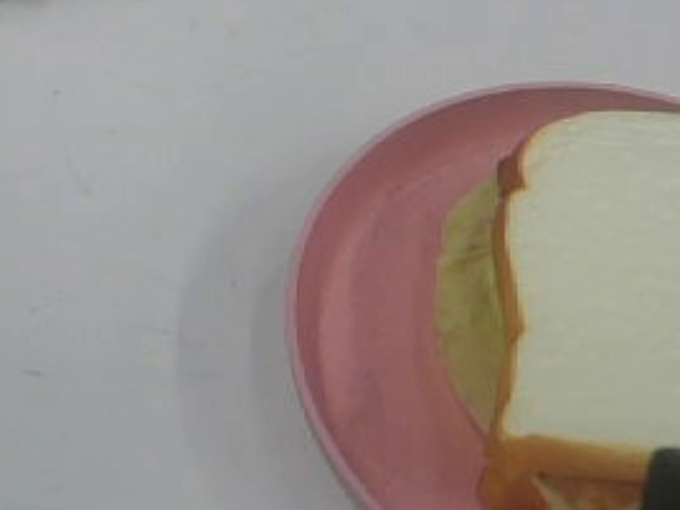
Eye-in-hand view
- farther item, the spot at pixel (328, 123) vs the spot at pixel (544, 496): The spot at pixel (328, 123).
- real distance the round pink plate at (353, 356) to the spot at pixel (31, 145): 154 mm.
- camera-to-round pink plate at (353, 356) distance: 424 mm.
- the spot at pixel (592, 399) observed depth: 365 mm.
- more distant of the spot at pixel (320, 399) / the spot at pixel (31, 145): The spot at pixel (31, 145).
- the spot at pixel (397, 323) camera range: 434 mm.
- the spot at pixel (404, 341) distance from lens: 429 mm.
- dist the spot at pixel (397, 323) to the spot at pixel (404, 341): 8 mm.
